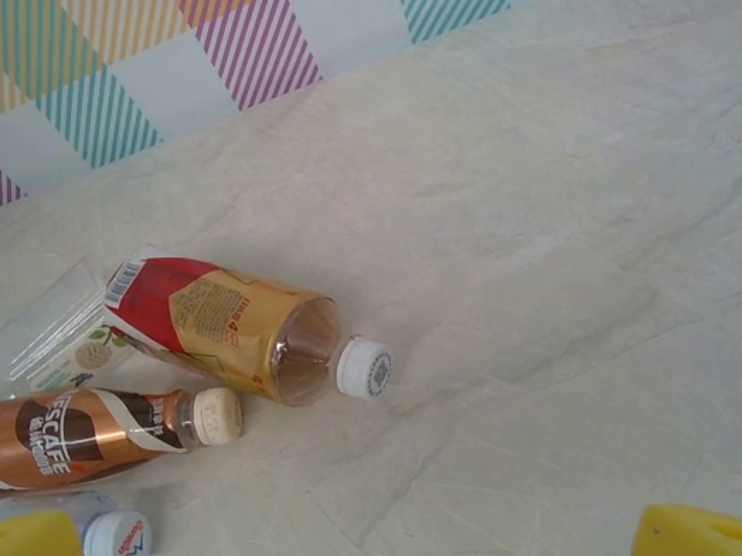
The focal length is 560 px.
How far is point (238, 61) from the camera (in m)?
0.502
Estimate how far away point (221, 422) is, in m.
0.308
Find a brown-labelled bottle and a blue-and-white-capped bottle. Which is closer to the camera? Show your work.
Brown-labelled bottle: at (68, 436), depth: about 30.6 cm
Blue-and-white-capped bottle: at (115, 541), depth: about 27.5 cm
Compare the depths: 27.5 < 30.6
Closer to the camera: blue-and-white-capped bottle
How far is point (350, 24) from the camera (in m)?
0.481
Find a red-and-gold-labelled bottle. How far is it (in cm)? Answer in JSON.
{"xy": [218, 326], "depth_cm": 29.4}
